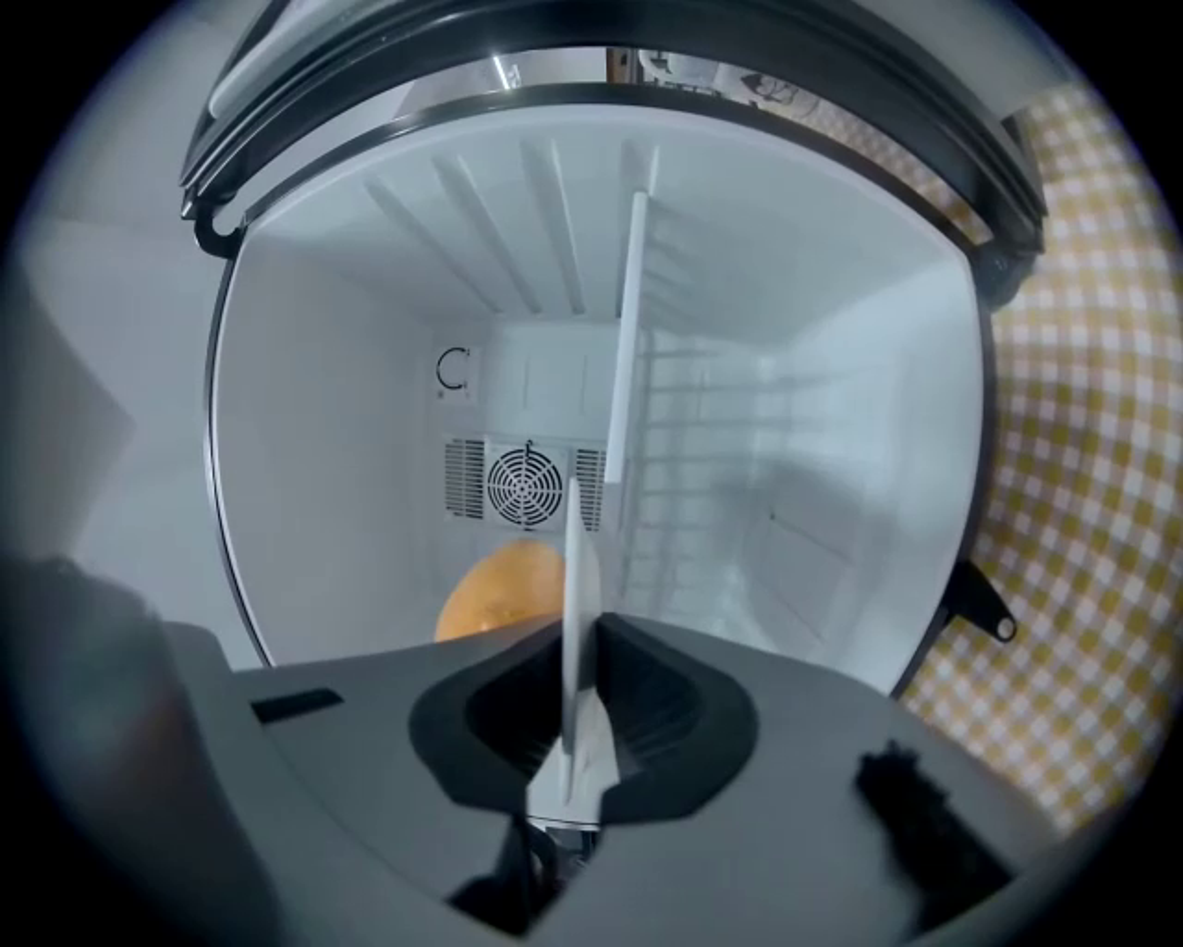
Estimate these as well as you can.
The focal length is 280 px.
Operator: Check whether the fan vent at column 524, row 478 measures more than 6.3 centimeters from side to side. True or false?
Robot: True.
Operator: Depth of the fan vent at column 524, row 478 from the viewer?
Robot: 285 millimeters.
